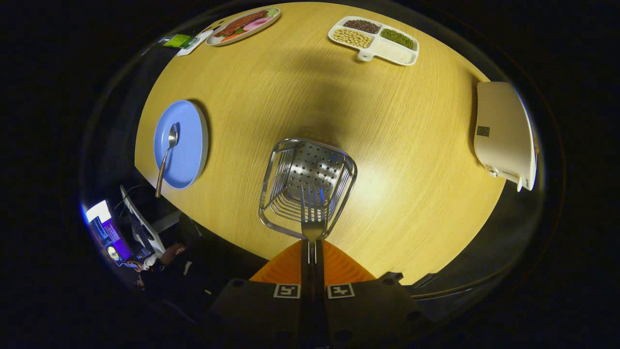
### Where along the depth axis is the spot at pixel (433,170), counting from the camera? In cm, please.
20.3 cm

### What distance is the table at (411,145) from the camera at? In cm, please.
20.0 cm

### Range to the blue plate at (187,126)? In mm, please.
233 mm

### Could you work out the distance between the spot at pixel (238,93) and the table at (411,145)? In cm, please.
30.0 cm

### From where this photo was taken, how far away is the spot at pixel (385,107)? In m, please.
0.191 m

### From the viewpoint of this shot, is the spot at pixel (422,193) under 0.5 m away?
yes

